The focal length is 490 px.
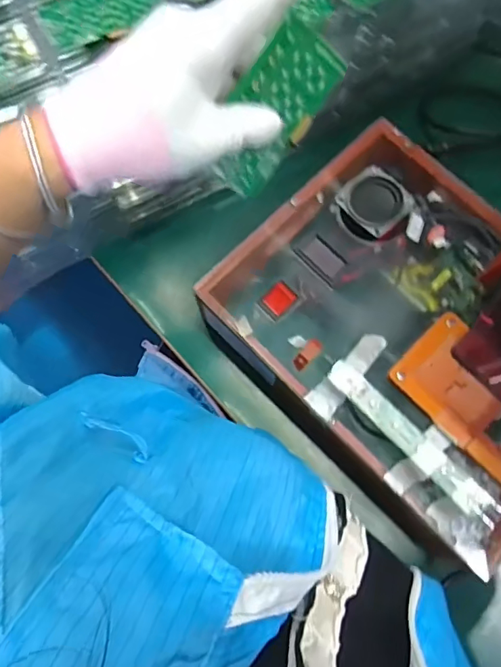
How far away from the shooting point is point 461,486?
0.331 m

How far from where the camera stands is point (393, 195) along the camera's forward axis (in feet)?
1.362

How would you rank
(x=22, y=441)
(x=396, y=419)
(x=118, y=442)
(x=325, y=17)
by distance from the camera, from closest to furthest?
(x=22, y=441), (x=118, y=442), (x=396, y=419), (x=325, y=17)

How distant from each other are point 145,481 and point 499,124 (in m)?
0.510

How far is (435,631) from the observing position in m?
0.268

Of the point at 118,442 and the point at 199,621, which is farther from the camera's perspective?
the point at 118,442

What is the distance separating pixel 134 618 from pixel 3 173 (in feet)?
0.719

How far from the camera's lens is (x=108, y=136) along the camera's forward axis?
9.41 inches

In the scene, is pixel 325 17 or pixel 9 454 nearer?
pixel 9 454

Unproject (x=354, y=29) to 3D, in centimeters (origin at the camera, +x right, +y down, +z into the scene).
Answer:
(8.6, -25.3, 40.4)

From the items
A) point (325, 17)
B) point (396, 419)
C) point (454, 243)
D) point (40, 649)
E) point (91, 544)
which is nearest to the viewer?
point (40, 649)

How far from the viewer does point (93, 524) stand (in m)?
0.192

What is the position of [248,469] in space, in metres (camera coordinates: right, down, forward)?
(-0.001, 0.079, 0.283)

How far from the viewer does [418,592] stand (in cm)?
28.8

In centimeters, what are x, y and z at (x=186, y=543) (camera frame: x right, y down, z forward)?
(-2.6, 8.4, 19.4)

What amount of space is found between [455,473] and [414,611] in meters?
0.100

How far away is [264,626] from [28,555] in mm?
93

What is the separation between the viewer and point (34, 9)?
39.4cm

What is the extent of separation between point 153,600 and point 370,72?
0.472 metres

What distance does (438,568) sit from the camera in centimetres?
41.3

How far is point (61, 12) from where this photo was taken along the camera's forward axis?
0.396 metres

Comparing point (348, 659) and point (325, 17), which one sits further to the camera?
point (325, 17)

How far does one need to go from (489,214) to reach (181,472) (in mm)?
324
